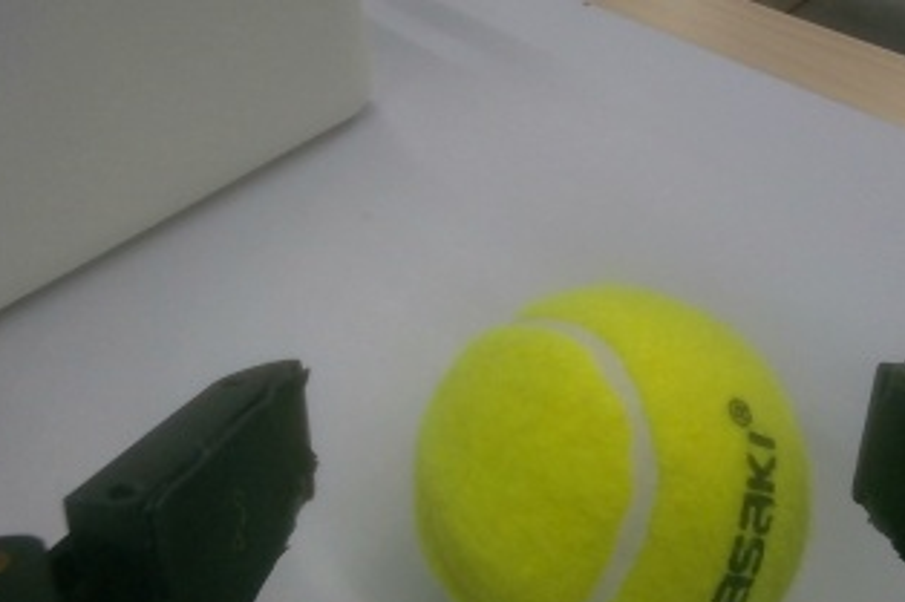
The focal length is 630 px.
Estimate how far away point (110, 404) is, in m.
0.160
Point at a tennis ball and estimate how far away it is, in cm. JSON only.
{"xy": [612, 476], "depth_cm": 8.2}
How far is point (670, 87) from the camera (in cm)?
24.8
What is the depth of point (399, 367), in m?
0.167
